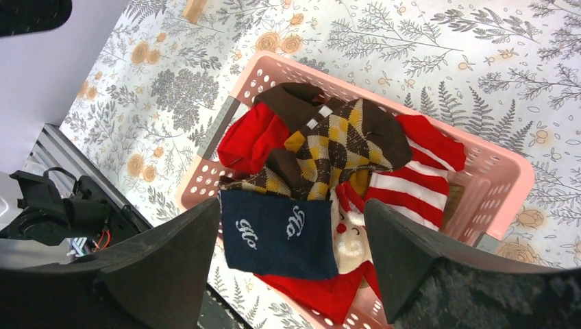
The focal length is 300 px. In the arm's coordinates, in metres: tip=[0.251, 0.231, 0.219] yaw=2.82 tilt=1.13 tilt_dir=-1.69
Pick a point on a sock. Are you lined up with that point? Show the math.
Sock: pixel (275, 227)
Where the gripper would land if it went straight down: (350, 216)
Offset right in the image ≈ -0.065 m
Offset up in the image ≈ -0.009 m
Image right, in the arm's axes = (cos(yaw), sin(yaw)) = (cos(2.82), sin(2.82)) = (-0.949, 0.316)
Image up, in the arm's axes = (-sin(yaw), cos(yaw)) = (-0.316, -0.949)
Move = offset right × image right + offset up × image up = -0.065 × (-0.949, 0.316) + (-0.009) × (-0.316, -0.949) = (0.065, -0.012) m
Goal = tip + move = (0.251, 0.231) + (0.065, -0.012) = (0.316, 0.219) m
Length of the move = √(0.065² + (-0.012)²) = 0.066 m
Lined up (within 0.02 m)? 0.066 ≥ 0.02, so no
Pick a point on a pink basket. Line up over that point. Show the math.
Pink basket: pixel (497, 177)
Where the gripper would land if it went straight down: (350, 216)
Offset right in the image ≈ 0.125 m
Offset up in the image ≈ 0.033 m
Image right, in the arm's axes = (cos(yaw), sin(yaw)) = (cos(2.82), sin(2.82)) = (-0.949, 0.316)
Image up, in the arm's axes = (-sin(yaw), cos(yaw)) = (-0.316, -0.949)
Move = offset right × image right + offset up × image up = 0.125 × (-0.949, 0.316) + 0.033 × (-0.316, -0.949) = (-0.129, 0.008) m
Goal = tip + move = (0.251, 0.231) + (-0.129, 0.008) = (0.122, 0.239) m
Length of the move = √((-0.129)² + 0.008²) = 0.129 m
Already lined up (within 0.02 m)? 0.129 ≥ 0.02, so no
